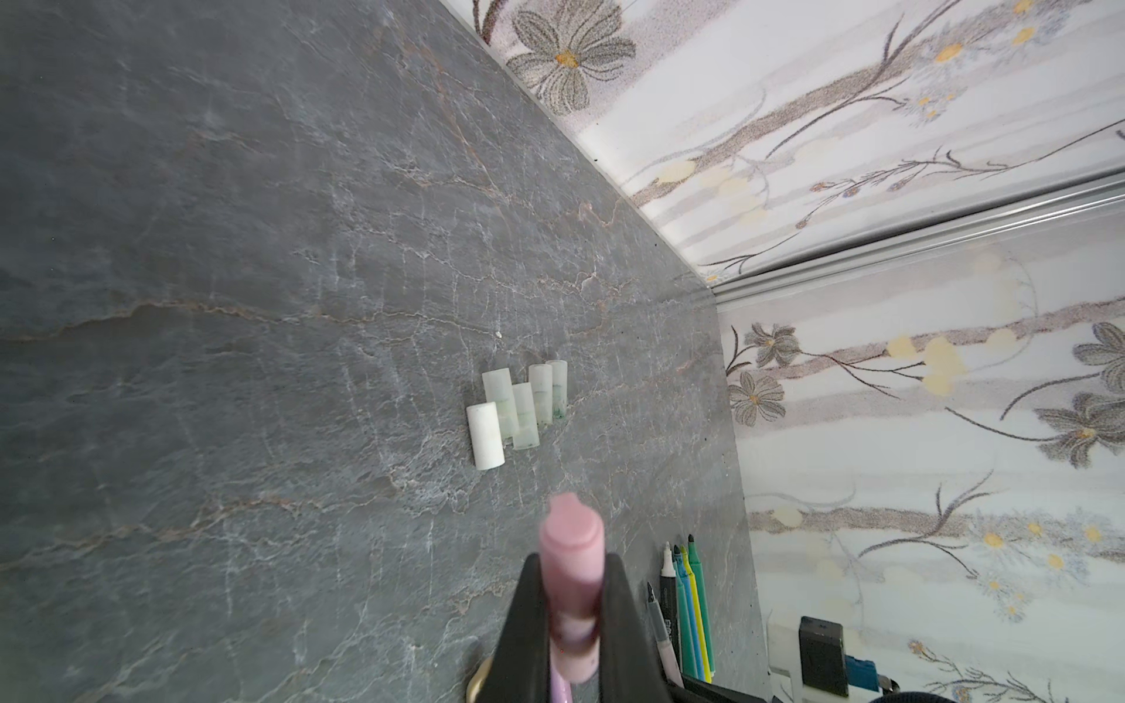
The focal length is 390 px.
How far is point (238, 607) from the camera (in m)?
0.121
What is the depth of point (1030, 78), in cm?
41.2
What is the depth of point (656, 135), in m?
0.433
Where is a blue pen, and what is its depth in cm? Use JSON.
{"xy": [681, 574], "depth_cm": 37.6}
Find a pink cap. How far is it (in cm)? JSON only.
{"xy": [572, 531], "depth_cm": 7.4}
